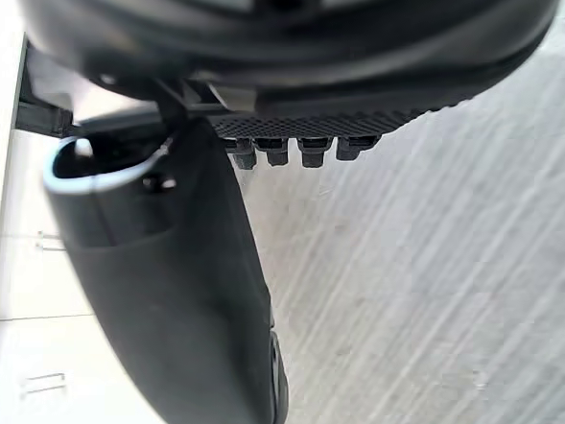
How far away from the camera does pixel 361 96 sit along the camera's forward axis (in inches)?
2.53

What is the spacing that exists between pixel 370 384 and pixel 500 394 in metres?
0.28

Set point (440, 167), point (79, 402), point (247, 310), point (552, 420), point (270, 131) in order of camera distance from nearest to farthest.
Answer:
point (247, 310) → point (270, 131) → point (552, 420) → point (440, 167) → point (79, 402)

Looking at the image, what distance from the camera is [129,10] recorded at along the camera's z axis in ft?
0.15

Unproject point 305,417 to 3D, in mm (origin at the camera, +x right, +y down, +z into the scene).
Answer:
(65, 595, 819)

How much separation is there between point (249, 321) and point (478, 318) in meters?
0.65

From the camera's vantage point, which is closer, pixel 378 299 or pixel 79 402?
pixel 378 299

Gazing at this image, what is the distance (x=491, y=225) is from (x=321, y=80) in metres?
0.64

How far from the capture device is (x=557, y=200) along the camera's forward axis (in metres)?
0.49

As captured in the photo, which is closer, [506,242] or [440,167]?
[506,242]

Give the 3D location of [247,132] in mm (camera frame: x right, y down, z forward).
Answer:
(-11, -23, 88)

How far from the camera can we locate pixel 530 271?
0.50m

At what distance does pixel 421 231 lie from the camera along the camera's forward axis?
25.90 inches

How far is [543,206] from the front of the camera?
0.50 metres

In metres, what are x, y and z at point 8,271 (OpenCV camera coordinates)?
(-1.036, 0.227, 1.113)

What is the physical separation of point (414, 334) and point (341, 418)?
314 millimetres

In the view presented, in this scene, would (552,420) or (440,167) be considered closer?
(552,420)

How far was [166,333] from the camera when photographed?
0.189ft

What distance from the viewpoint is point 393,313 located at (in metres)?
0.68

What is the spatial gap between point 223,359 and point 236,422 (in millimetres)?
21

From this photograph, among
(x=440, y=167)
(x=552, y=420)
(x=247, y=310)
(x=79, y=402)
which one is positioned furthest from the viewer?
(x=79, y=402)

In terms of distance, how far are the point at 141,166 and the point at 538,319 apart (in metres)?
0.67

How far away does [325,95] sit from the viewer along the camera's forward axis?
6.4 centimetres
